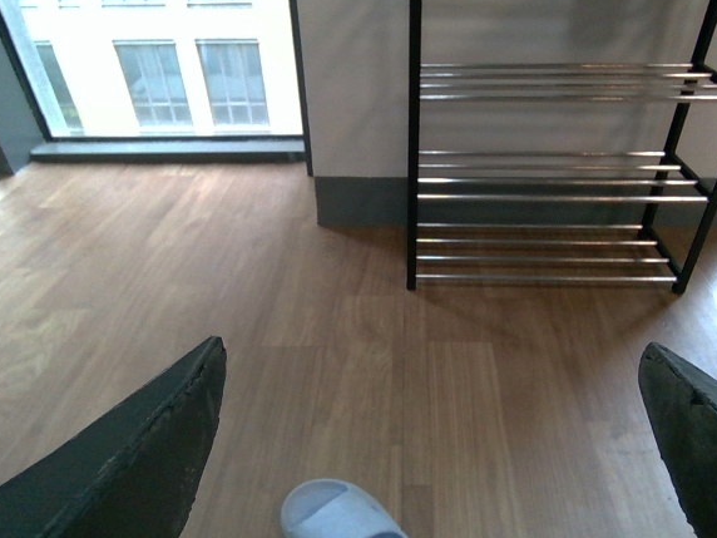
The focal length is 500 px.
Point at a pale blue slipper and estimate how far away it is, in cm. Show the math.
Position in the image: (324, 507)
Endpoints: (281, 508), (382, 508)
Apparent size = 382 - 281 = 101 px
Physical size ≈ 12.0 cm
Depth = focal length × physical size / apparent size = 500 × 12.0 / 101 = 59.4 cm
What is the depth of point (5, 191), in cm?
137.4
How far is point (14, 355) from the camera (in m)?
0.824
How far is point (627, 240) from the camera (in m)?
1.108
